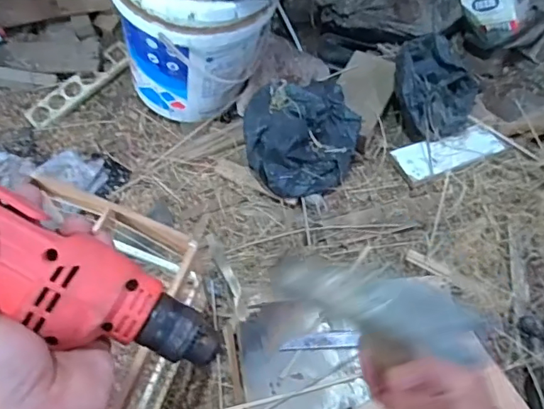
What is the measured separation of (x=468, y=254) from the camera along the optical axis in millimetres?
920

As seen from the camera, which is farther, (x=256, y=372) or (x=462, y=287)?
(x=462, y=287)

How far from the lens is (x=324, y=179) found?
0.993m

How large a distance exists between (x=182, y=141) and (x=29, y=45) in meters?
0.454

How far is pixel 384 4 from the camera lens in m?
1.175

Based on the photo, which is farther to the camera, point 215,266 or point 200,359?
point 215,266

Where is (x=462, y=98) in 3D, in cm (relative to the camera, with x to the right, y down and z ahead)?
(40.3, -22.4, 104.6)

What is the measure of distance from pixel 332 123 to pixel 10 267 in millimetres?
807

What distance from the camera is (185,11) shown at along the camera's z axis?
0.784 metres

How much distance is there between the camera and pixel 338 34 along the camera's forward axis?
3.857 feet

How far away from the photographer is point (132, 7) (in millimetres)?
806

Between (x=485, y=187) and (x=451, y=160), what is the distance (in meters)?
0.084

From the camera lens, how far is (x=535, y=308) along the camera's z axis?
0.910m

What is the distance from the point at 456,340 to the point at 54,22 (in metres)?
1.301

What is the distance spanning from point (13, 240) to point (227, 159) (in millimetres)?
788

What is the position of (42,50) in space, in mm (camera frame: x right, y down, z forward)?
(-532, -358, 1146)

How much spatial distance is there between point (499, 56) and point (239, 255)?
781mm

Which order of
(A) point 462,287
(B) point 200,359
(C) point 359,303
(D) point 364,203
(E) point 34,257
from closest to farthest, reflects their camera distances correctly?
1. (C) point 359,303
2. (E) point 34,257
3. (B) point 200,359
4. (A) point 462,287
5. (D) point 364,203

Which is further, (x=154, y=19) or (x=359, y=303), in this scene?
(x=154, y=19)

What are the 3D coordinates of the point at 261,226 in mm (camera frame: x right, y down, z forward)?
(-20, 42, 961)

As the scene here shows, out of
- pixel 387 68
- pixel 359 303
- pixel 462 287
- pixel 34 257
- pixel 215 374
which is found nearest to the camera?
pixel 359 303

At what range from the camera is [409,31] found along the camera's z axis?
46.21 inches

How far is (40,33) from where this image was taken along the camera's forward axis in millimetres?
1195
